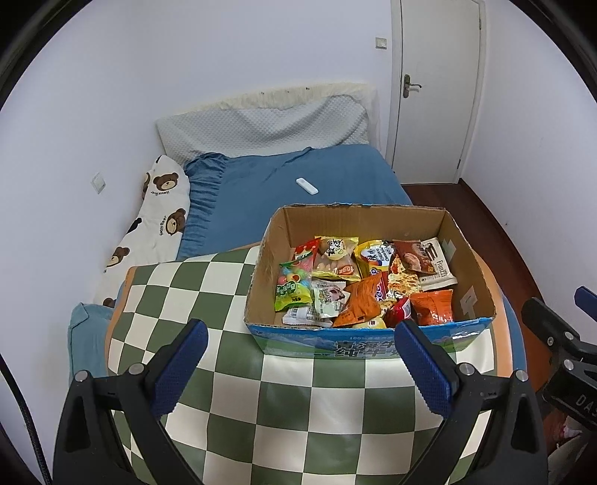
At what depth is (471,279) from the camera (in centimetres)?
30.0

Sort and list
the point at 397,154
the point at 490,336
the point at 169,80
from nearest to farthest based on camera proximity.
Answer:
the point at 490,336, the point at 169,80, the point at 397,154

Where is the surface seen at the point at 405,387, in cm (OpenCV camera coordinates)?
(15.8, 20.2, 27.8)

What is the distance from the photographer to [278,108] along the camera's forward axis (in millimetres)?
1319

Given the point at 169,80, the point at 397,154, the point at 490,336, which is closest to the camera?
the point at 490,336

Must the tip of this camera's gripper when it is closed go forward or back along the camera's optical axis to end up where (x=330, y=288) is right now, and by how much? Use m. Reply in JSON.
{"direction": "forward", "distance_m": 0.221}

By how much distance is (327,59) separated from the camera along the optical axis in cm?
111.3

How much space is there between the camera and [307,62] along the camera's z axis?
1128 millimetres

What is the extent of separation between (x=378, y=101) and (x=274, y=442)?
1850 millimetres

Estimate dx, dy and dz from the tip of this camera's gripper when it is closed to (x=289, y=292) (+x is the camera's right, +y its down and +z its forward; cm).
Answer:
(-1.9, 2.7, 23.2)

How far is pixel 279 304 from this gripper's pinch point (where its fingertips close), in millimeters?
256

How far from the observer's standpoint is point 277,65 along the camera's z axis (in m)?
1.130

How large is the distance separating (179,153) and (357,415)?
1826 mm

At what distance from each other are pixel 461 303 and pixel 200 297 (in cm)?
48.9

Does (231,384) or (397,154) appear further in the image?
(397,154)

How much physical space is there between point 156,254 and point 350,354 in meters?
1.011

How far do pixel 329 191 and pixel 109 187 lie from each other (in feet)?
4.027

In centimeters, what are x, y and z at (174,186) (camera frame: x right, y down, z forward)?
(-75.5, -39.8, 117.3)

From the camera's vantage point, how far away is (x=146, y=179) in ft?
3.832

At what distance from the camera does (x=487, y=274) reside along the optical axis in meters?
0.352

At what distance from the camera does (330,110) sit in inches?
52.81

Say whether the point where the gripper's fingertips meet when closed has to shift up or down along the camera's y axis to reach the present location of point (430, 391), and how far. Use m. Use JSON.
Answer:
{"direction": "down", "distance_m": 0.019}

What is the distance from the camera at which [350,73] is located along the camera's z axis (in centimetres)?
119.7

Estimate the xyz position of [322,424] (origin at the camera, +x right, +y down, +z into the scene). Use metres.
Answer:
(0.032, 0.254, 0.271)

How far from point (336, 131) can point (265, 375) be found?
1571mm

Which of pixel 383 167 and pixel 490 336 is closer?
pixel 490 336

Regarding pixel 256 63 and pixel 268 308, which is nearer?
pixel 268 308
